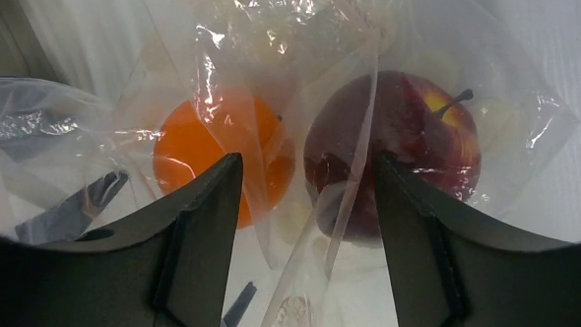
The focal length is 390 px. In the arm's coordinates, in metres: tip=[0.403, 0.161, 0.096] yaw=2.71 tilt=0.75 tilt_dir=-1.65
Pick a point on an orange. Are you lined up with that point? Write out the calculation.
Orange: pixel (185, 149)
Spot straight below the gripper: (352, 120)
Gap right in the picture ≈ -0.070 m
Gap up in the picture ≈ -0.006 m
Picture right, in the arm's axes = (cos(yaw), sin(yaw)) = (cos(2.71), sin(2.71)) = (-0.908, 0.418)
Picture up, in the arm's axes = (-sin(yaw), cos(yaw)) = (-0.418, -0.908)
Move = gap right · picture right + gap up · picture up = -0.070 · (-0.908, 0.418) + (-0.006) · (-0.418, -0.908) = (0.066, -0.024) m
Target = tip + move = (0.403, 0.161) + (0.066, -0.024) = (0.469, 0.137) m
Length of the move = √(0.066² + (-0.024)²) = 0.070 m
Lined up (within 0.02 m)? 0.070 ≥ 0.02, so no
